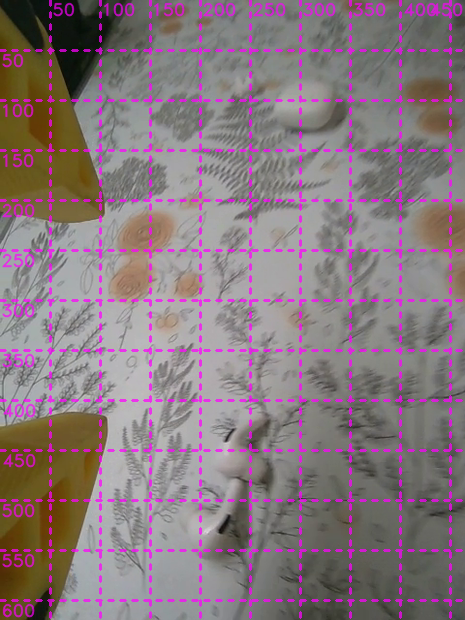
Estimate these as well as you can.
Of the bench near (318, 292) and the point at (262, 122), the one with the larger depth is the point at (262, 122).
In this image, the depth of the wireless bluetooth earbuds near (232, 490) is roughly 17 centimeters.
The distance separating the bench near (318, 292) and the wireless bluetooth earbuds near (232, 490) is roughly 11 centimeters.
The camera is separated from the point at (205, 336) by 21 centimeters.
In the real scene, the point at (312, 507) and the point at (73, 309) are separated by 17 centimeters, point to point.
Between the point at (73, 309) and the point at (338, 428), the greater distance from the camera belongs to the point at (73, 309).
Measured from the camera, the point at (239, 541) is 16 centimeters away.
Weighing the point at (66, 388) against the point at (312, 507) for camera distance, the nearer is the point at (312, 507).
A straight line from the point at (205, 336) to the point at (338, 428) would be 8 centimeters long.
